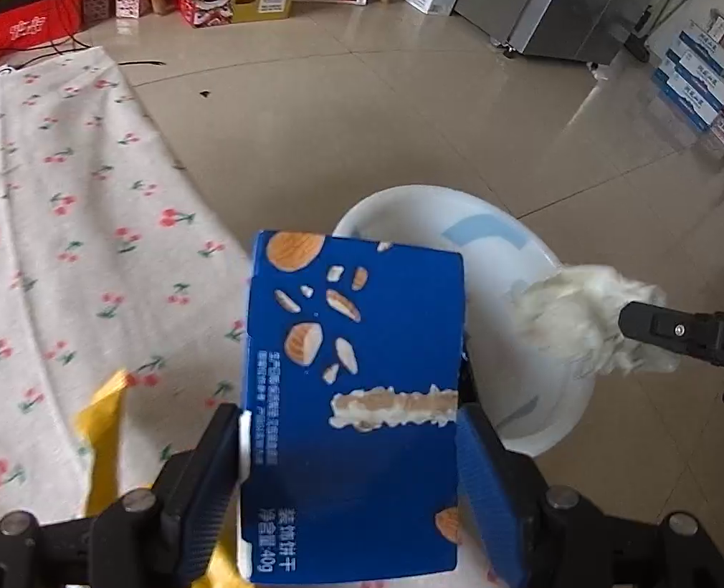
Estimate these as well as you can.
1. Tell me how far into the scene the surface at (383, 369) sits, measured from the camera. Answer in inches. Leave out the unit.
4.3
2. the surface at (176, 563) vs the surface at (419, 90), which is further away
surface at (419, 90)
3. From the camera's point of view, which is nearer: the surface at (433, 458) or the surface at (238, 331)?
surface at (433, 458)
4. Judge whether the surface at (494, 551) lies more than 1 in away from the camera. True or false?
true
